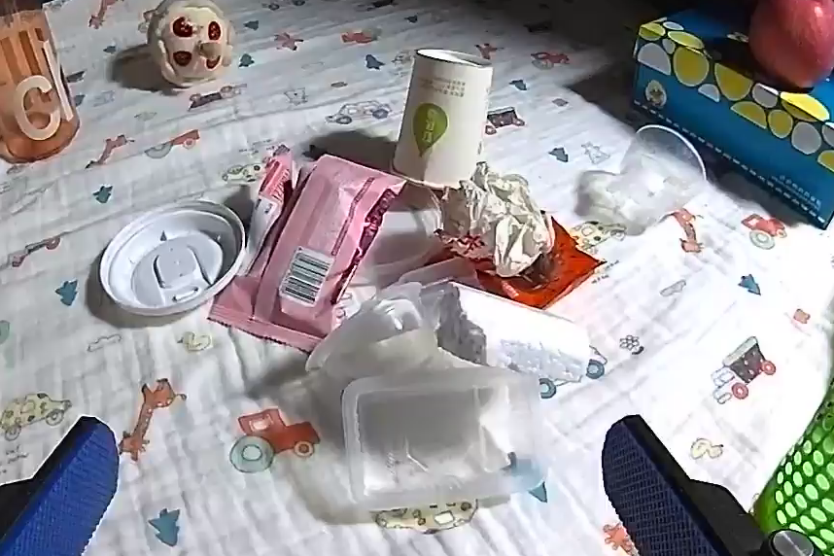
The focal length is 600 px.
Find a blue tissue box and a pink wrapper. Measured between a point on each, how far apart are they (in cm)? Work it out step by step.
Blue tissue box: pixel (806, 148), depth ~ 35.5 cm
Pink wrapper: pixel (304, 265), depth ~ 34.1 cm
Difference across the image ~ 38.2 cm
Depth difference = 35.5 - 34.1 = 1.4 cm
Total distance = sqrt(difference across the image**2 + depth difference**2) = sqrt(38.2**2 + 1.4**2) = 38.2 cm
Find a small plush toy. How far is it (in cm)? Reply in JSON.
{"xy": [191, 33], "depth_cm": 50.5}
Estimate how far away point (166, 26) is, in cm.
50.4
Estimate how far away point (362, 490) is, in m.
0.27
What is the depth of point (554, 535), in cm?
24.3
